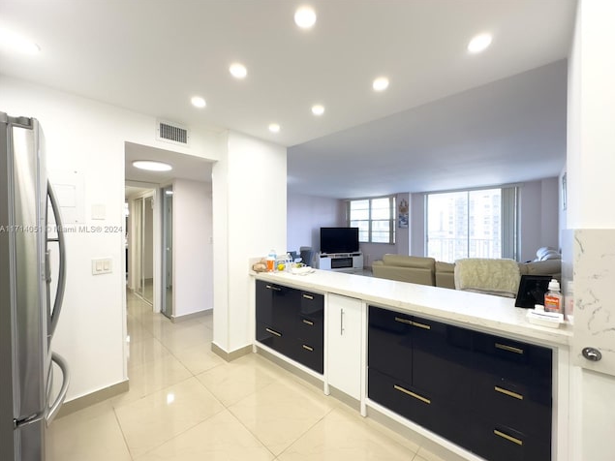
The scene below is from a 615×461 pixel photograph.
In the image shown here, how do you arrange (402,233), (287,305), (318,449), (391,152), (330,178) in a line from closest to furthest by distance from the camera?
1. (318,449)
2. (287,305)
3. (391,152)
4. (330,178)
5. (402,233)

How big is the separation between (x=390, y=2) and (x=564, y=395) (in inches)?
72.5

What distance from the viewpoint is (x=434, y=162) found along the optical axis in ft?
13.7

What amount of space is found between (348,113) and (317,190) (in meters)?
5.09

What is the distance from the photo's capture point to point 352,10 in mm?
1115

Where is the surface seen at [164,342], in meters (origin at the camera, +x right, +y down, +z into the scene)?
(-1.70, 1.33, 3.01)

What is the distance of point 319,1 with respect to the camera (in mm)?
1075

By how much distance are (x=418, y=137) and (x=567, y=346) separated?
2.53 metres

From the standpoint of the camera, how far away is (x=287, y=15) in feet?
3.77

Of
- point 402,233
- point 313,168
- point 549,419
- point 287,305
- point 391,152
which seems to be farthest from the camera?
point 402,233

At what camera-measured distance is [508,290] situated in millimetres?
2770

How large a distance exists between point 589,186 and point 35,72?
298cm

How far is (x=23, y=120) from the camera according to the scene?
949mm

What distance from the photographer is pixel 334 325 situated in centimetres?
195

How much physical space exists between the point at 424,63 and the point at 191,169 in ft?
8.88

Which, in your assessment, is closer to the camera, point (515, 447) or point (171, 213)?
point (515, 447)

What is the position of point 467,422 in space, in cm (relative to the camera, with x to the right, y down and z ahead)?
(86, 104, 137)

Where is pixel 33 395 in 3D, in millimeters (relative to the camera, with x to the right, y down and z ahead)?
(-1033, 622, 957)

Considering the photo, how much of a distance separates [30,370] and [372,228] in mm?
8364

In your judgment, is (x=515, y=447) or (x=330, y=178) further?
(x=330, y=178)

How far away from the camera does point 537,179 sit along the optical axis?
558 cm

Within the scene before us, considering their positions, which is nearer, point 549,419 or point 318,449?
point 549,419

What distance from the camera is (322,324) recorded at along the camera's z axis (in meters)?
2.05
